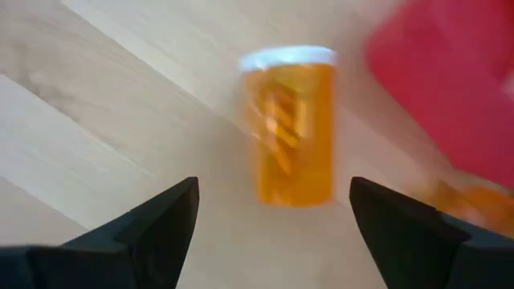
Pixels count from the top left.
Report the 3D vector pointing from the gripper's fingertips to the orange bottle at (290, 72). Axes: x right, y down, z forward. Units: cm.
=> (0.3, -4.8, -0.3)
